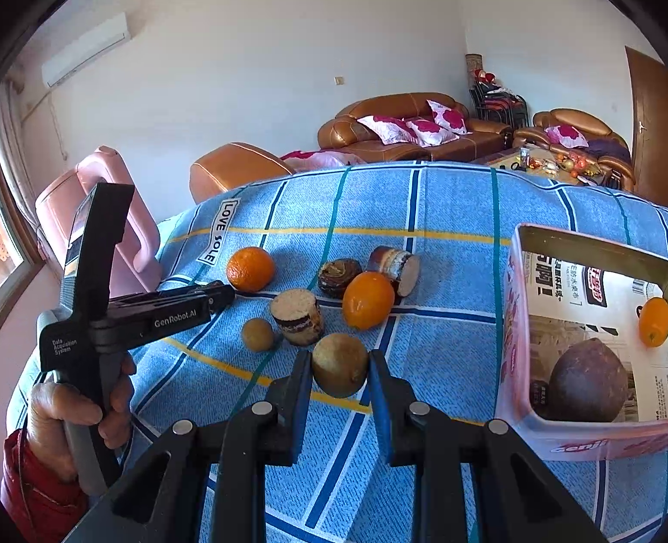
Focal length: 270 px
Depth to the tablecloth at pixel x=442, y=337, please. [inches] Leave out the unit. Answer: 6
what is distance between the round tan-brown fruit at pixel x=341, y=370 and the surface at x=212, y=300
[inches] Leave out the unit. Answer: 6
Let me know the depth of the round tan-brown fruit at pixel x=341, y=370. [inches] Leave out the unit. Answer: 4
From the camera, how far is the pink cardboard box at pixel x=513, y=337? [inches] Leave out the unit. Answer: 5
The surface at x=396, y=401 — depth? [inches] Leave out the unit. Answer: 3
How far does the camera sit from the surface at x=212, y=300? [inches] Leave out the unit. Answer: 8
